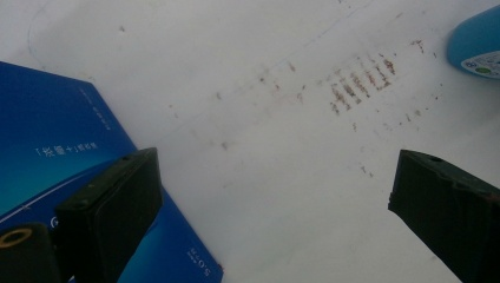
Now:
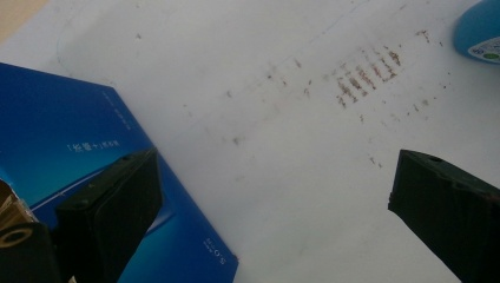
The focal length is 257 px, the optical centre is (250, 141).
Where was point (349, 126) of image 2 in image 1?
[342, 134]
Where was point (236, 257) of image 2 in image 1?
[221, 267]
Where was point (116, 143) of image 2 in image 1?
[93, 145]
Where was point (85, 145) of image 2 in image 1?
[57, 148]
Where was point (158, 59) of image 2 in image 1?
[143, 55]
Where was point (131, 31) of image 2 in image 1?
[114, 23]
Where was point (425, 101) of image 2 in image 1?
[417, 112]
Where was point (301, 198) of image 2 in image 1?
[290, 206]
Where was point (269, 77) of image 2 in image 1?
[261, 79]
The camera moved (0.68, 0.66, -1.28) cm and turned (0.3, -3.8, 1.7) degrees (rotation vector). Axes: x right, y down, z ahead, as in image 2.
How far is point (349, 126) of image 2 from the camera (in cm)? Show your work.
Same point in image 1: (342, 134)
Lens distortion: small
With the camera's turn undone = (342, 134) rotated by (-0.3, 3.8, -1.7) degrees = (361, 132)
Disparity in x = 361 − 349 = 12 px
Pixels from centre = 361 − 250 = 111 px
Depth = (focal length × move right − pixels from centre × move ahead) ÷ disparity = (257 × 0.68 − 111 × (-1.28)) ÷ 12 = (174.76 − (-142.08)) ÷ 12 = 316.84 ÷ 12 = 26.4 cm
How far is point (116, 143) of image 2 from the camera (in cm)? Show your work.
Same point in image 1: (93, 145)
Lens distortion: small
With the camera's turn undone = (93, 145) rotated by (-0.3, 3.8, -1.7) degrees = (116, 150)
Disparity in y = 150 − 143 = 7 px, too small to triangulate
Estimated depth ≈ 22.8 cm
